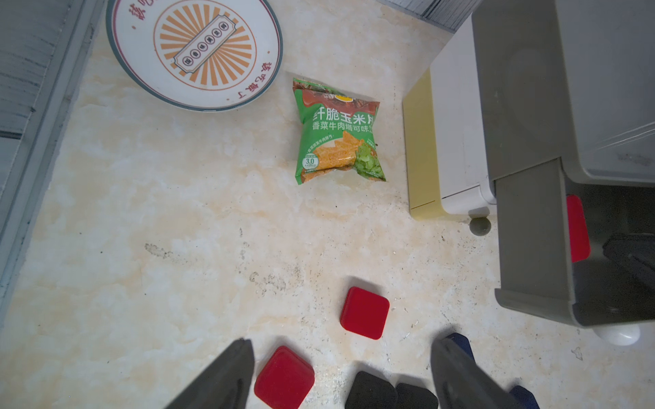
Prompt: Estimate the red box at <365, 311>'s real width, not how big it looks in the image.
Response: 6.0 centimeters

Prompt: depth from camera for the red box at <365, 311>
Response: 30.5 centimeters

